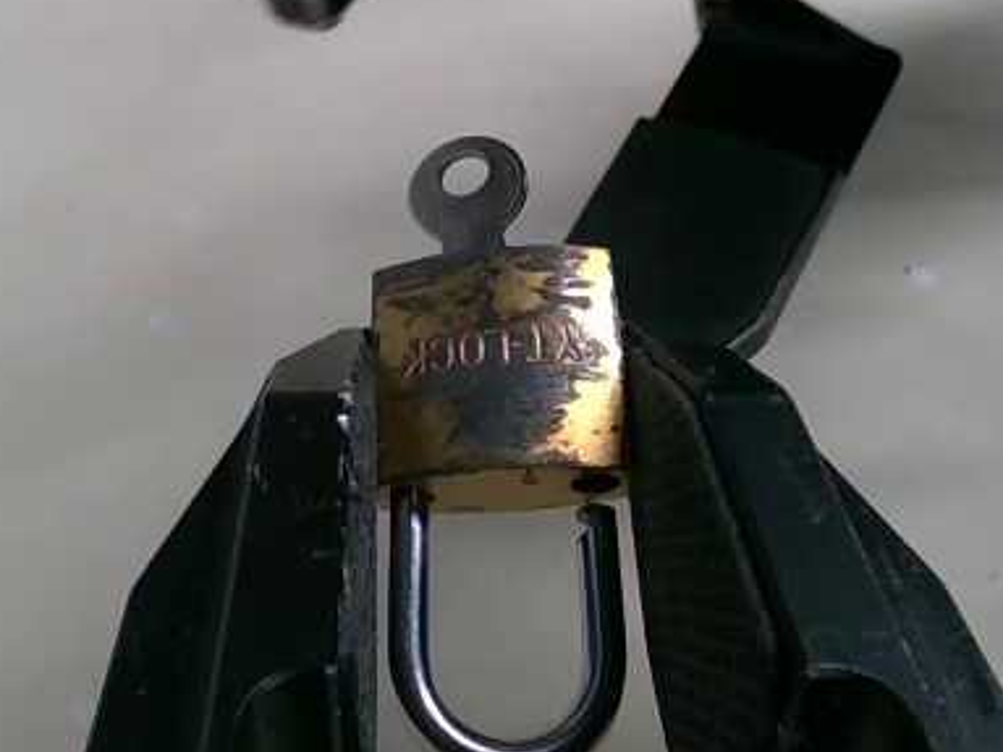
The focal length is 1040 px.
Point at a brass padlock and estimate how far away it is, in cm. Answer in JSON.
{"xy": [496, 339], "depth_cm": 9.3}
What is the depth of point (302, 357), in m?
0.093
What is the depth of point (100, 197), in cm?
26.4
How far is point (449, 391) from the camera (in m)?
0.092
